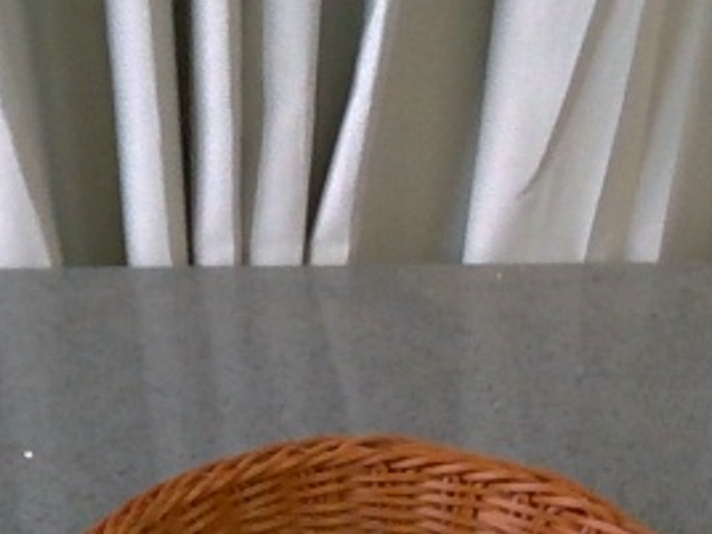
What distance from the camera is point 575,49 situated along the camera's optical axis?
605 mm

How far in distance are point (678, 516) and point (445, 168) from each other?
28.4 cm

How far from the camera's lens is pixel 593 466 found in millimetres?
505

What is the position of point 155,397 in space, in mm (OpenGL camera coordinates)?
(-106, -68, -548)

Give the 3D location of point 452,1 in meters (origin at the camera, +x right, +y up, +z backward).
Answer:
(0.054, 0.150, -0.627)

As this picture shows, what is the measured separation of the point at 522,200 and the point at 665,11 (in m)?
0.13

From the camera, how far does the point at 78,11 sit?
632 mm

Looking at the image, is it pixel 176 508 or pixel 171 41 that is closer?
pixel 176 508

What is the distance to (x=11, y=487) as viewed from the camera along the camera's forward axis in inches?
18.82

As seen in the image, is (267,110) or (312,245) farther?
(312,245)

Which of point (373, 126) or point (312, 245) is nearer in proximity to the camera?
point (373, 126)

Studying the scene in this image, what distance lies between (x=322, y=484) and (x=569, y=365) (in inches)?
9.11

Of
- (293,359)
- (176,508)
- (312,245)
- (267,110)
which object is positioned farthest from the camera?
(312,245)

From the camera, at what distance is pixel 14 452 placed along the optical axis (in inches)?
19.74

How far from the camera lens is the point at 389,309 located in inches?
25.14

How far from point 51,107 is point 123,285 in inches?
4.58

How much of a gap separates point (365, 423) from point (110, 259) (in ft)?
0.86

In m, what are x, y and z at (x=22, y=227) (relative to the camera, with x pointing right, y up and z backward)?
(-0.211, 0.025, -0.664)

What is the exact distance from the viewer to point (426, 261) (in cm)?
70.6

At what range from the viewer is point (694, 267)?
69.8 centimetres

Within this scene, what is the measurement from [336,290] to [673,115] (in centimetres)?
22.4

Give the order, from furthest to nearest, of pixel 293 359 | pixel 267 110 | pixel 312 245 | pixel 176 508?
pixel 312 245 > pixel 267 110 > pixel 293 359 > pixel 176 508

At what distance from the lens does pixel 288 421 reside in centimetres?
53.1
